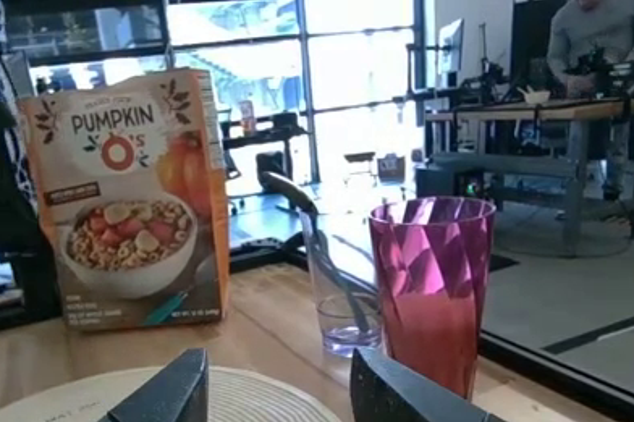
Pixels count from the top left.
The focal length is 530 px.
For the bowl at (126,283) versus the box at (123,146) in the camera frame, the vertical direction is down.
To sit at the horizontal centre of the frame, the bowl at (126,283) should move right.
